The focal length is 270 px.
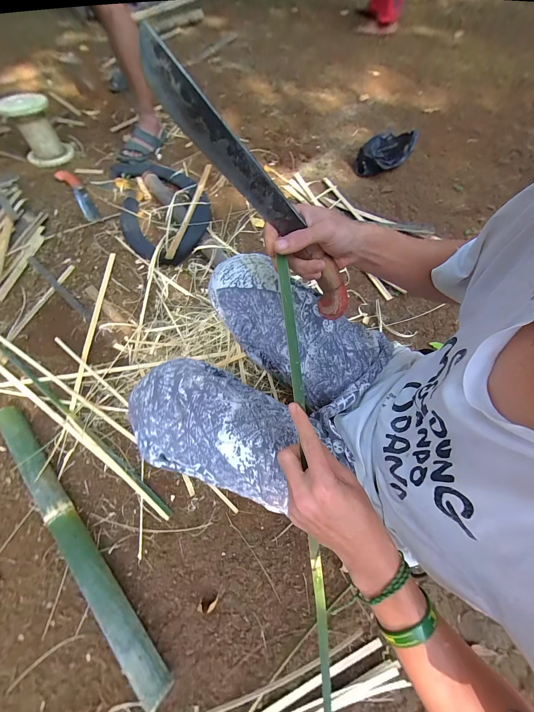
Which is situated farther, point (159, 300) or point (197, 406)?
point (159, 300)

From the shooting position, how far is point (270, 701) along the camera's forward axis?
529 mm

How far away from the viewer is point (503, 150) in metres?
1.305

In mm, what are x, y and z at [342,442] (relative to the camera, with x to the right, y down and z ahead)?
(120, 138, 427)

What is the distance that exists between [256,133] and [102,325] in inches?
52.82

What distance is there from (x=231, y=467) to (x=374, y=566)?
7.04 inches

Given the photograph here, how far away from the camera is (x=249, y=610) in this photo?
59.4cm

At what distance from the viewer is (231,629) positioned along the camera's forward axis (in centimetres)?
57.7

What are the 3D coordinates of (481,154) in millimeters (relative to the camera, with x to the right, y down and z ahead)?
(1038, -975, 1304)

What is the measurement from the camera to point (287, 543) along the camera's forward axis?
64.8 centimetres

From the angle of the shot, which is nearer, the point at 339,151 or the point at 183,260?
the point at 183,260

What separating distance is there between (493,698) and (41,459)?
882 mm

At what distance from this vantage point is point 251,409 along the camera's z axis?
0.364 m

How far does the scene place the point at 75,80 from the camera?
73.11 inches

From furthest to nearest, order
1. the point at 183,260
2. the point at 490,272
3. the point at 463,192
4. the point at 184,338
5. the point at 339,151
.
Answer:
the point at 339,151
the point at 463,192
the point at 183,260
the point at 184,338
the point at 490,272

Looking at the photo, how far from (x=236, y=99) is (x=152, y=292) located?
4.914 feet

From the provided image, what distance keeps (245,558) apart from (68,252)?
43.61 inches

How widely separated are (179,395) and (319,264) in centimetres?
23.2

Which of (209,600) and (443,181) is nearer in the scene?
(209,600)

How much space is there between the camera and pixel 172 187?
3.900 feet

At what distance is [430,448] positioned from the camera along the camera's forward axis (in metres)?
0.292

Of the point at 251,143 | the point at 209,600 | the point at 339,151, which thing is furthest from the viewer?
the point at 251,143

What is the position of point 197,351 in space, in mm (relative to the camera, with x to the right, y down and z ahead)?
(-217, -14, 836)
